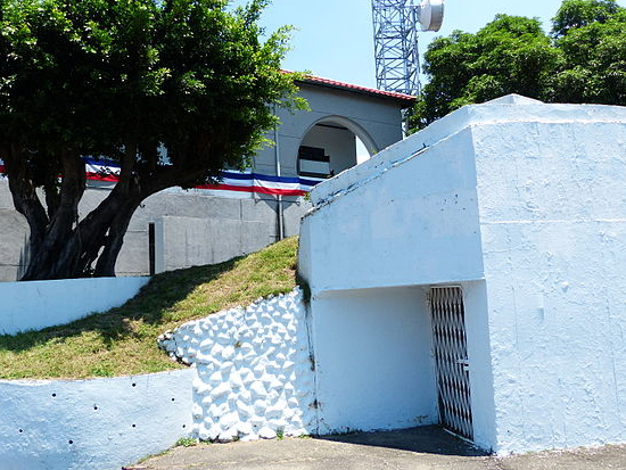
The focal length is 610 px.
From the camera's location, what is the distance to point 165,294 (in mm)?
9715

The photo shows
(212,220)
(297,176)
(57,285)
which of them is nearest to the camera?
(57,285)

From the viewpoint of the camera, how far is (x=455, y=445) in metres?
7.72

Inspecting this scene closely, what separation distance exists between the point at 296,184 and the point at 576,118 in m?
9.91

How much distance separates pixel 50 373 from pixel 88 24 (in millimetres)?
4865

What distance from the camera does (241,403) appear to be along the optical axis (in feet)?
26.5

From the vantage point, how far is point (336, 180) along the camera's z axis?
949 centimetres

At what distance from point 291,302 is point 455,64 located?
12.5m

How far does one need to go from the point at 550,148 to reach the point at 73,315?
23.0ft

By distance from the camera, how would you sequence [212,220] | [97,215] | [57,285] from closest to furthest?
[57,285] < [97,215] < [212,220]

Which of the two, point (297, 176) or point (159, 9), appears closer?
point (159, 9)

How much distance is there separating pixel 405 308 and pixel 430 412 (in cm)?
146

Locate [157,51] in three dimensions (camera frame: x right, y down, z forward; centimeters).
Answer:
(-230, -271, 885)

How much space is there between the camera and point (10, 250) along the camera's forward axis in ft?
39.3

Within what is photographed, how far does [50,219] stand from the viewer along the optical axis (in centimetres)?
1073

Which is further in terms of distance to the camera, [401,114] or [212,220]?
[401,114]

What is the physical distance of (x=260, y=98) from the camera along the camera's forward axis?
1052 cm

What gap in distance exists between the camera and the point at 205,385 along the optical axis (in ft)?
26.4

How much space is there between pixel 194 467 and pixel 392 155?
15.6 ft

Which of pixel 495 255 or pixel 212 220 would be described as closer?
pixel 495 255

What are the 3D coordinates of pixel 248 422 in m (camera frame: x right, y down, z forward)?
(-0.84, 2.43, 8.04)

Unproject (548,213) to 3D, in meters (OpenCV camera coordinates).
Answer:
(2.77, -0.26, 7.45)

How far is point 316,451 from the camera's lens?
7565 mm
